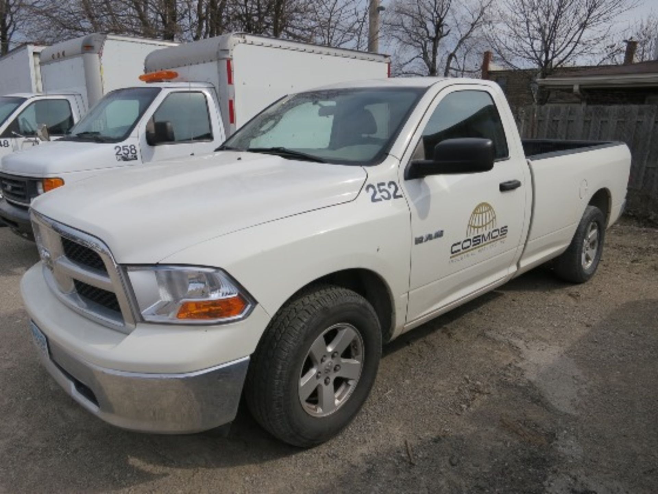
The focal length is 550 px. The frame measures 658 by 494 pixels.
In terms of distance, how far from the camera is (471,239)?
351 centimetres

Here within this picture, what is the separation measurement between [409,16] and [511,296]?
35.3 metres

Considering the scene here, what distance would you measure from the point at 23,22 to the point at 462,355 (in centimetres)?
2617

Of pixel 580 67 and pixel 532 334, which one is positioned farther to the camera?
pixel 580 67

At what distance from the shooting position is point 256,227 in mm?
2420

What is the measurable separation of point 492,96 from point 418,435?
2.49m

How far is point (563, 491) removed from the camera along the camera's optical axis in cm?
251

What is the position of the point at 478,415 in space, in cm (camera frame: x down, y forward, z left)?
(96, 311, -85)

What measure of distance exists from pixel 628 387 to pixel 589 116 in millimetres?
8646

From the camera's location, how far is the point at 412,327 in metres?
3.36

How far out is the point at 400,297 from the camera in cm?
309

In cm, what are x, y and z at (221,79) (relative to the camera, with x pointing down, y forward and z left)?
(-217, 704, 139)

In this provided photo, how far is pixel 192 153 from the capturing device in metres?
6.47

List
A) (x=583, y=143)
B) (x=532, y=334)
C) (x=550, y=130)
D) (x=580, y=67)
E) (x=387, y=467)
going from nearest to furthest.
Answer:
(x=387, y=467), (x=532, y=334), (x=583, y=143), (x=550, y=130), (x=580, y=67)

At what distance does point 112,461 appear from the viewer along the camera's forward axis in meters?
2.72

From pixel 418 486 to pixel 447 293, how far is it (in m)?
1.30

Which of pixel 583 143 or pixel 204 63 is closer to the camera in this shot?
pixel 583 143

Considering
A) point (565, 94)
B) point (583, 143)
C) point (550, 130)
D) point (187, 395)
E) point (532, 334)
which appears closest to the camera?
point (187, 395)

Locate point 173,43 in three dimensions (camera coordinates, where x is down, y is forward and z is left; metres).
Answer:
(-3.46, 9.27, 2.63)

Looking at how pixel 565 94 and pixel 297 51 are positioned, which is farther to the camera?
pixel 565 94

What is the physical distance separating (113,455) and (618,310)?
13.6 ft

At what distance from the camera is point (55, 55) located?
8.91 metres

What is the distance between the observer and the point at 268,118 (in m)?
4.09
